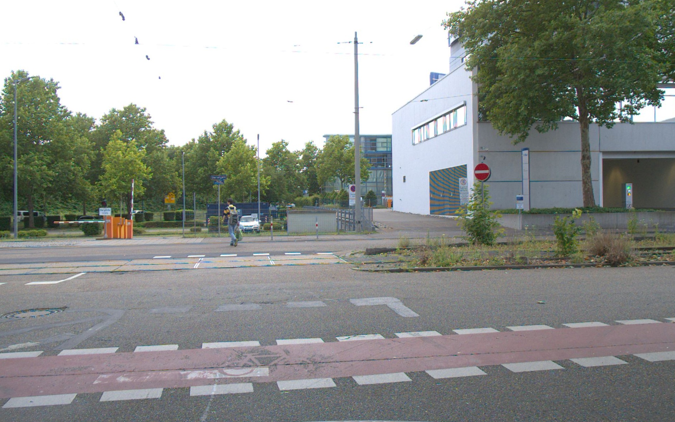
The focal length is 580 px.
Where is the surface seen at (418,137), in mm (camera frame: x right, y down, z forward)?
(7020, -6040, 49855)

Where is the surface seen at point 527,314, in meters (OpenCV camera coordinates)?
(2.56, 1.34, 7.82)

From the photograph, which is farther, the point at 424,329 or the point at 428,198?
the point at 428,198

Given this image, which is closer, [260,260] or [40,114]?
[260,260]

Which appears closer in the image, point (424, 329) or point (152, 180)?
point (424, 329)

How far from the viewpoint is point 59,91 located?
73.7m

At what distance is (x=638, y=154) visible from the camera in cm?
3967

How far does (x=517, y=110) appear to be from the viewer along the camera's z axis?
2902 cm

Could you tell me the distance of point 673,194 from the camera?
43.0 meters

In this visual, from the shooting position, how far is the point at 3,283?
490 inches

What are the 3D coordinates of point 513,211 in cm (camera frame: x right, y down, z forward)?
(978, 3, 3210)

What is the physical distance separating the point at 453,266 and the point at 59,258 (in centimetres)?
1234

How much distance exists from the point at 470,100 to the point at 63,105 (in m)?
56.1

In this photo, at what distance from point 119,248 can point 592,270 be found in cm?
1754

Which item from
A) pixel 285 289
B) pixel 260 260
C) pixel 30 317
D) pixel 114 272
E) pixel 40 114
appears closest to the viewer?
pixel 30 317

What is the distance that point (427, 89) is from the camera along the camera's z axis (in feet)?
155

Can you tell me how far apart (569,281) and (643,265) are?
356cm

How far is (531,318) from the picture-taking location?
7557mm

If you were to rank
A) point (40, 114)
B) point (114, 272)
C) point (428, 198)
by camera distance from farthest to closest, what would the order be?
point (40, 114), point (428, 198), point (114, 272)

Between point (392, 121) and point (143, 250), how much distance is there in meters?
41.9

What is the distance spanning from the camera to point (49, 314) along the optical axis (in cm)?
849

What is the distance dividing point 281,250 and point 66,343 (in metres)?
13.8

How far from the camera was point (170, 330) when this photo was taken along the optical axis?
7.10 m
